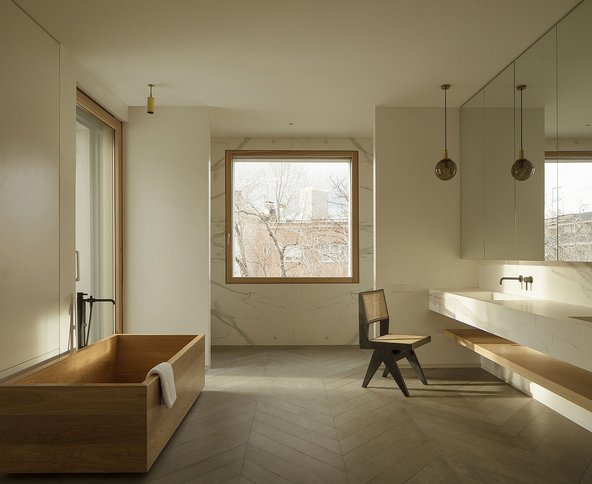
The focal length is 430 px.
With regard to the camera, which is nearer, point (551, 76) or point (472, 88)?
point (551, 76)

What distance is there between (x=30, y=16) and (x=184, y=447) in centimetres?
282

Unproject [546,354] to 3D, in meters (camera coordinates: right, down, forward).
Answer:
(1.49, 0.67, 2.59)

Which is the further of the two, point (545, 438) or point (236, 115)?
point (236, 115)

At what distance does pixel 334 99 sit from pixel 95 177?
233 cm

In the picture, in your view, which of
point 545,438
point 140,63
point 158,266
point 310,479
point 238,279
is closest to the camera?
point 310,479

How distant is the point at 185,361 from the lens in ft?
9.95

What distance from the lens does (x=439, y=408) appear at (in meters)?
3.22

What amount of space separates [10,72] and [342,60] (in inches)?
87.3

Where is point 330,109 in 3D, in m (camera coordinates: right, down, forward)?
(0.36, -1.38, 4.54)

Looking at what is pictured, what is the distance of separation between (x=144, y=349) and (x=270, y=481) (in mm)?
1745

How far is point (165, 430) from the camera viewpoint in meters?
2.55

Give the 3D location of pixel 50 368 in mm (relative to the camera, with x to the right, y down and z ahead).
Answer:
(-1477, 763, 2617)

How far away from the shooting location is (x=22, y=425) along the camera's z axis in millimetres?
2178

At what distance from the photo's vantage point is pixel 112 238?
420cm

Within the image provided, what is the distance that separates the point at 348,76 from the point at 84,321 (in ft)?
9.52

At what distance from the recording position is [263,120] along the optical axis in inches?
193

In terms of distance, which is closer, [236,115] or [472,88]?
[472,88]

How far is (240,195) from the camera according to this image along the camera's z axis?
5.71 m

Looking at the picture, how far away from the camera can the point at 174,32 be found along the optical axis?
2.92m

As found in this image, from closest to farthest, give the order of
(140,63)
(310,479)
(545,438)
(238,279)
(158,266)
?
(310,479) < (545,438) < (140,63) < (158,266) < (238,279)

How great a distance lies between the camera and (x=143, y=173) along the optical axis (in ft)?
14.3

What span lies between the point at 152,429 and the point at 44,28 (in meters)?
2.64
